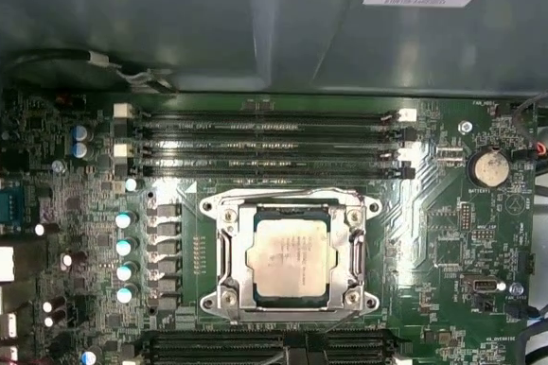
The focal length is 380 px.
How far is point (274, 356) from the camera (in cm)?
21.2
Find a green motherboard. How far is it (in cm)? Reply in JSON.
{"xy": [126, 174], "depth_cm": 19.2}
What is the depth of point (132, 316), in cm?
21.6
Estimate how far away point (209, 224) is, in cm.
21.4
